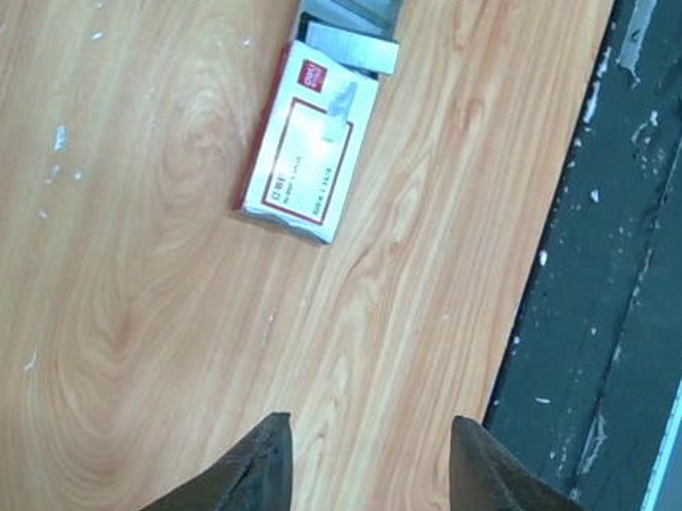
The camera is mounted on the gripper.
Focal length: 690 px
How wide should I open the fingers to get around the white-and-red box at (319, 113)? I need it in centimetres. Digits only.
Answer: 3.9
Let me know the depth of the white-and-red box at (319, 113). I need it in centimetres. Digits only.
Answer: 26.5
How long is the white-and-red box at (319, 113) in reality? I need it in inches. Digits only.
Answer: 2.6
